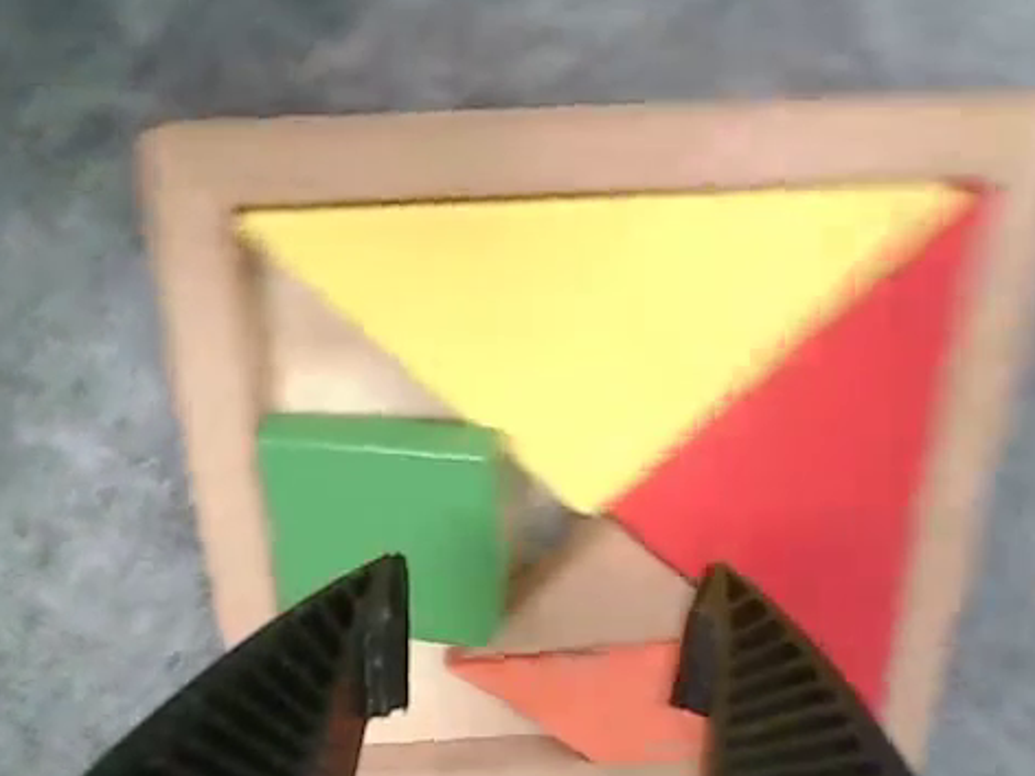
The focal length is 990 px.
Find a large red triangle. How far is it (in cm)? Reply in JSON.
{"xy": [843, 481], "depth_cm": 15.9}
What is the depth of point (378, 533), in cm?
15.8
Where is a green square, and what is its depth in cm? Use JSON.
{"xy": [378, 514], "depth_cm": 15.6}
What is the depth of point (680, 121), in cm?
13.4
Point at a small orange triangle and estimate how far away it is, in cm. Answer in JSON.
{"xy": [590, 706], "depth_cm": 17.6}
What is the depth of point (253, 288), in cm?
14.8
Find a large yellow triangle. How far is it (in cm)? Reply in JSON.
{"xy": [579, 314], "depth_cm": 14.4}
